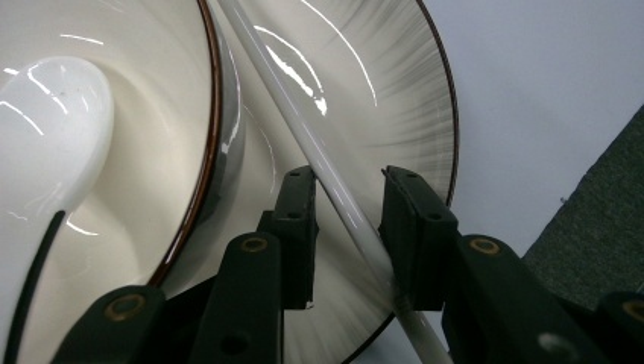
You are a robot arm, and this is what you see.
> Depth check: is the spot at (216, 99) in front of the spot at (132, 208) from the camera's point of view? True or false?
True
> If I'm looking through this camera, how far away is the ribbed plate at (395, 90)? Measure in cm.
12.0 cm
> Is a thin glossy white chopstick visible? True or false?
True
> What's the distance to the spot at (351, 291) from the camera position? Measure in cm.
11.2 cm
